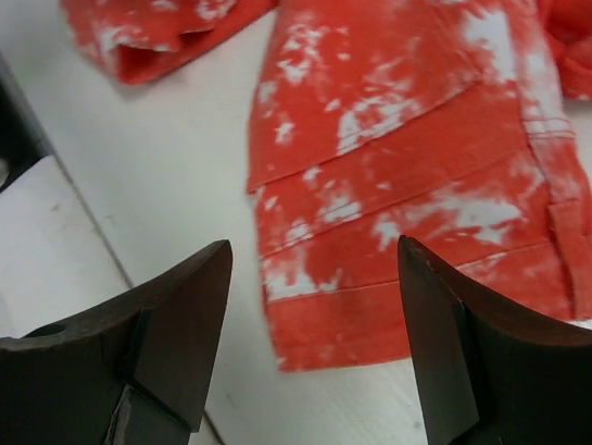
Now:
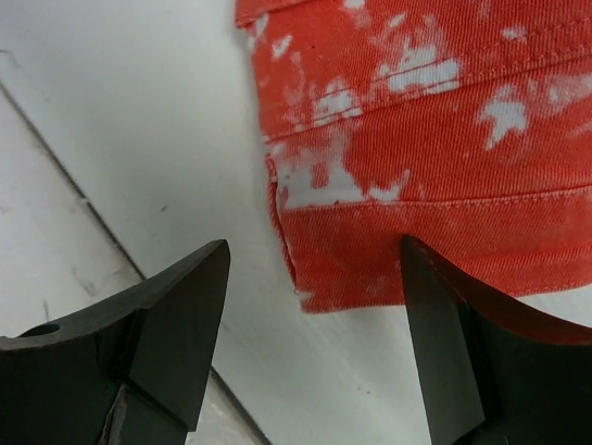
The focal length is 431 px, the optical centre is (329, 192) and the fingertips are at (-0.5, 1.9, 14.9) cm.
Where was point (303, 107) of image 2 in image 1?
[281, 236]
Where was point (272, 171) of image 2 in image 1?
[263, 278]
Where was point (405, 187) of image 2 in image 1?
[339, 280]
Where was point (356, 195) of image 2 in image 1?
[311, 289]
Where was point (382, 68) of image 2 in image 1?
[322, 209]
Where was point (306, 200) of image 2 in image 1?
[282, 294]
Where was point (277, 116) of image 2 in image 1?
[266, 243]
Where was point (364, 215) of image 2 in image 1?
[317, 302]
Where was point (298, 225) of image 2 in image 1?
[277, 311]
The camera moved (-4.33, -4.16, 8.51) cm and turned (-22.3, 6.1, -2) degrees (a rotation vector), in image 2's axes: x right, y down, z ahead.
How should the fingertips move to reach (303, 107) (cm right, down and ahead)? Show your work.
Match in image 1: (281, 236)
Lens distortion: small
Without the rotation = (281, 236) rotated by (22.3, -6.1, 2) degrees = (232, 61)
Shift in x = 232 - 303 = -71 px
Pixels from centre = 232 - 329 = -97 px
Depth = (focal length * move right - pixels from centre * move ahead) / shift = (431 * (-4.33) - (-97) * 8.51) / (-71) = (-1866.23 - (-825.47)) / (-71) = -1040.76 / (-71) = 14.7 cm
Right of the camera = (x - centre x) * depth / focal length = (303 - 329) * 14.7 / 431 = -0.9 cm
Down from the camera = (y - centre y) * depth / focal length = (107 - 192) * 14.7 / 431 = -2.9 cm
Offset = (right, down, depth) - fingertips = (-0.9, -2.9, 14.7) - (-0.5, 1.9, 14.9) = (-0.4, -4.8, -0.2) cm
Would the fingertips close on that exact spot? no
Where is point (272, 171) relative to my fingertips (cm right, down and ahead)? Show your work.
Match in image 1: (263, 278)
Lens distortion: small
Without the rotation = (263, 278) rotated by (22.3, -6.1, 2) degrees = (214, 105)
Shift in y = 105 - 171 = -66 px
Pixels from centre = 105 - 192 = -87 px
Depth = (focal length * move down - pixels from centre * move ahead) / shift = (431 * (-4.16) - (-87) * 8.51) / (-66) = (-1792.96 - (-740.37)) / (-66) = -1052.59 / (-66) = 15.9 cm
Right of the camera = (x - centre x) * depth / focal length = (272 - 329) * 15.9 / 431 = -2.1 cm
Down from the camera = (y - centre y) * depth / focal length = (171 - 192) * 15.9 / 431 = -0.8 cm
Offset = (right, down, depth) - fingertips = (-2.1, -0.8, 15.9) - (-0.5, 1.9, 14.9) = (-1.6, -2.7, 1.0) cm
Would the fingertips close on that exact spot? no
